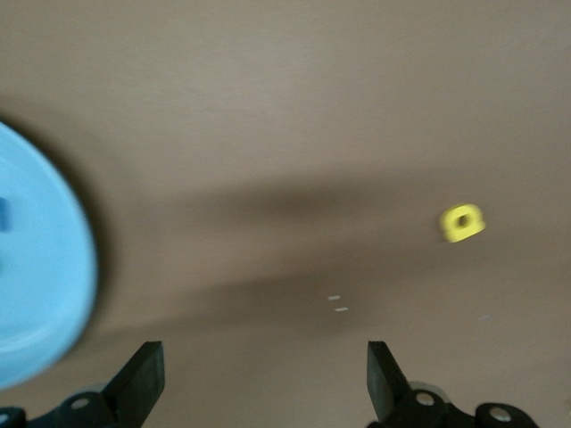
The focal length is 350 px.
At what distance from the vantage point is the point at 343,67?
0.230 m

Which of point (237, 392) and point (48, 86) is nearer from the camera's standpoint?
point (48, 86)

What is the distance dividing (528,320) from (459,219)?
112 mm

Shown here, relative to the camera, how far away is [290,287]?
26.2cm

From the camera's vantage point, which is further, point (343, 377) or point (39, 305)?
point (343, 377)

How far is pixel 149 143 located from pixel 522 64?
261 millimetres

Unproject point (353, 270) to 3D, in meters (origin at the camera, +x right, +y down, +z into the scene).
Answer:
(0.050, 0.040, 0.263)

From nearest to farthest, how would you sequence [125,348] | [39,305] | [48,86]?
[48,86] < [39,305] < [125,348]

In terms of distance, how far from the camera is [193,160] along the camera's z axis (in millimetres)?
237

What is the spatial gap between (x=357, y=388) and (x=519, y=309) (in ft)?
0.486

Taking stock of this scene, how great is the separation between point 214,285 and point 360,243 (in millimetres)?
113

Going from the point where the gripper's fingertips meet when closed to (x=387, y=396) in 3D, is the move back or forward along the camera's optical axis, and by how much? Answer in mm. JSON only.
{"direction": "back", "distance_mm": 46}

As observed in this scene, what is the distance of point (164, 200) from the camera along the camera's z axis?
241 mm

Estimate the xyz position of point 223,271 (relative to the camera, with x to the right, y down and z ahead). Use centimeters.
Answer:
(-4.8, 4.0, 25.6)

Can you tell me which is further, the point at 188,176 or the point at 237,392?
the point at 237,392

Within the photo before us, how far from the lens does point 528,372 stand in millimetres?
295

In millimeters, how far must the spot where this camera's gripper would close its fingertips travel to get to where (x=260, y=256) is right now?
97

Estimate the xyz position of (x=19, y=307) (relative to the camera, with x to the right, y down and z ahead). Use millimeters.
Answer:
(-190, 63, 242)

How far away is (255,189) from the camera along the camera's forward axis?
0.244 meters

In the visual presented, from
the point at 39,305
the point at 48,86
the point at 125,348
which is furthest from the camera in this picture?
the point at 125,348

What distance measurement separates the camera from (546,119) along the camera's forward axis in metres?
0.247

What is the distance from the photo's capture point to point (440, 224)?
0.851ft

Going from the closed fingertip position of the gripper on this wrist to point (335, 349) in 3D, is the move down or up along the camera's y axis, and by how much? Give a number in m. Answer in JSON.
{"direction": "down", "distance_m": 0.044}

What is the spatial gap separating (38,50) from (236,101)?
126mm

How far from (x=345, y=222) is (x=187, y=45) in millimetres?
159

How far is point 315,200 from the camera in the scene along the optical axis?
0.248 m

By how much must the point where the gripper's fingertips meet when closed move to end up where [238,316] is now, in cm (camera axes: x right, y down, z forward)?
(-2.8, 1.4, 10.0)
